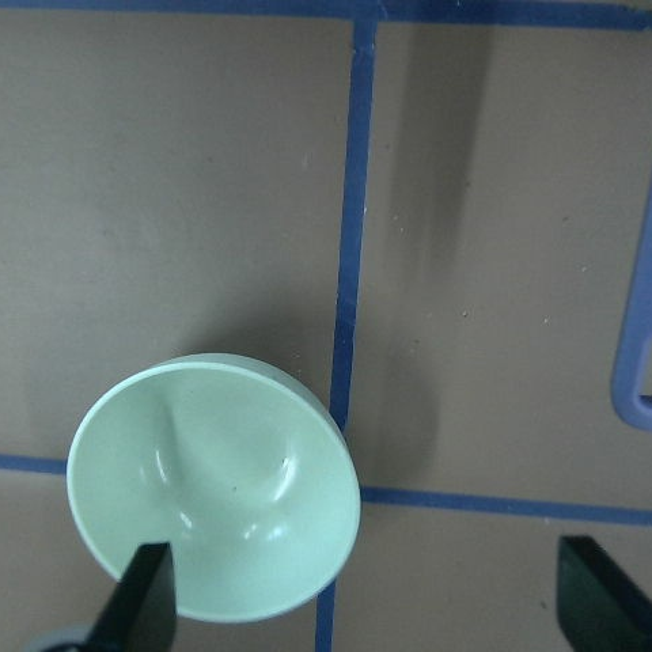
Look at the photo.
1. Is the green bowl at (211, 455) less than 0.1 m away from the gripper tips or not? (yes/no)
no
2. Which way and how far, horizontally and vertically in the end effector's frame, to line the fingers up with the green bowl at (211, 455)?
left by 0.068 m / down by 0.027 m
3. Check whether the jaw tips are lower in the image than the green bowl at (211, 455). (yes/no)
yes
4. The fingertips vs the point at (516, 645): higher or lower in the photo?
higher
